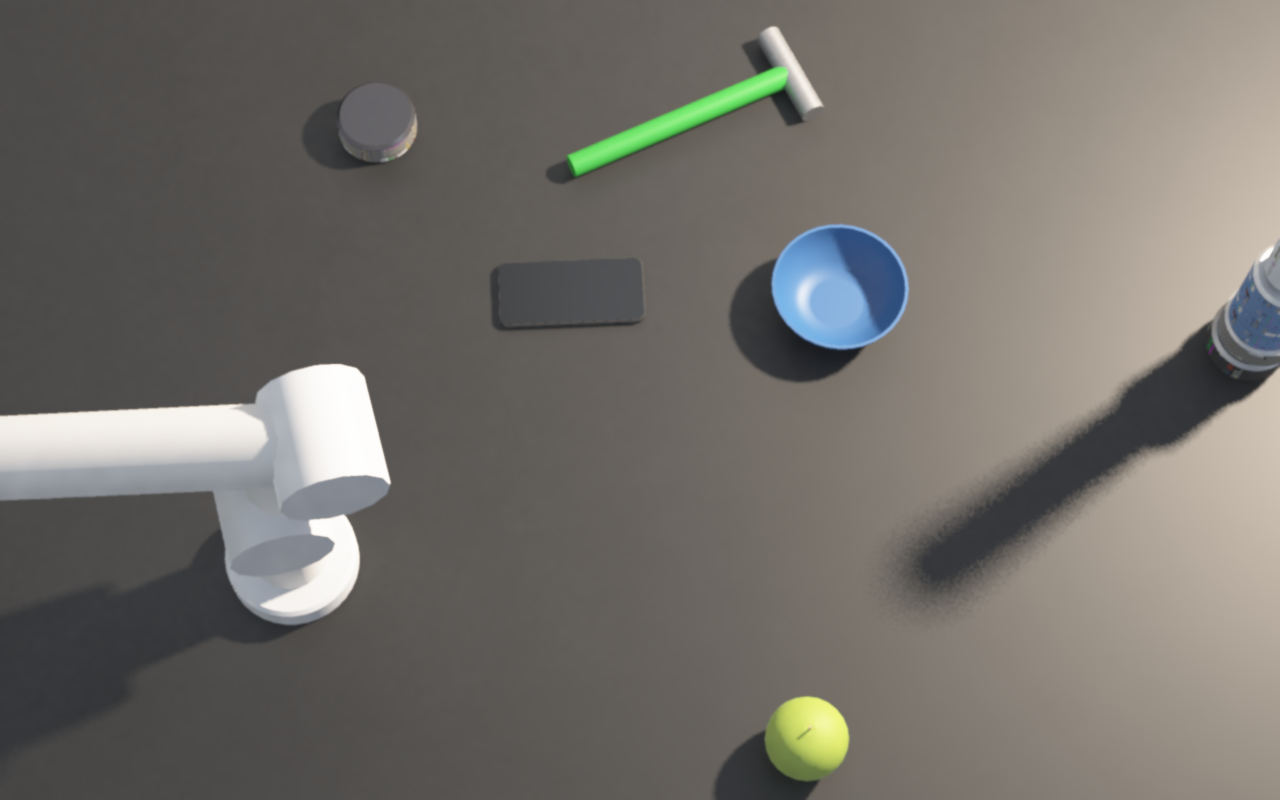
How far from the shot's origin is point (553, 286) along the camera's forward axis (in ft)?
8.314

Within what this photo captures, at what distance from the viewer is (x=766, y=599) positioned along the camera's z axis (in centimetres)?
241.5

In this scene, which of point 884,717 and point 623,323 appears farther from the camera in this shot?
point 623,323

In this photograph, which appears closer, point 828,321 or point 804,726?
point 804,726

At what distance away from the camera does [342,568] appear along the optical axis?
7.825 ft

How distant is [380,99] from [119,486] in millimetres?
620

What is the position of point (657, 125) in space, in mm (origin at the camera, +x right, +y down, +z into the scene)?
(19, -298, 2589)

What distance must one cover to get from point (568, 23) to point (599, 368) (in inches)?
16.52

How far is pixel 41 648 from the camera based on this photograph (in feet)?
7.830

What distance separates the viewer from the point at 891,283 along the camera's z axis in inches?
99.32

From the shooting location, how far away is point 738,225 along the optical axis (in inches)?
101.30

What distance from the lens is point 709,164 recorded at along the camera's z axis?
2600 millimetres

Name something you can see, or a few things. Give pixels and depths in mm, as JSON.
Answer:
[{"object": "bowl", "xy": [840, 287], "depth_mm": 2542}]

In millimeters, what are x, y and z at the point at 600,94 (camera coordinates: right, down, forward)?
(-44, -337, 2632)

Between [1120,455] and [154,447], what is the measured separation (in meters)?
0.995

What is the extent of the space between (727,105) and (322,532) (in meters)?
0.708

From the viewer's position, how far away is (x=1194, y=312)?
254.1 centimetres

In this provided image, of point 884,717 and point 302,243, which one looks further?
point 302,243
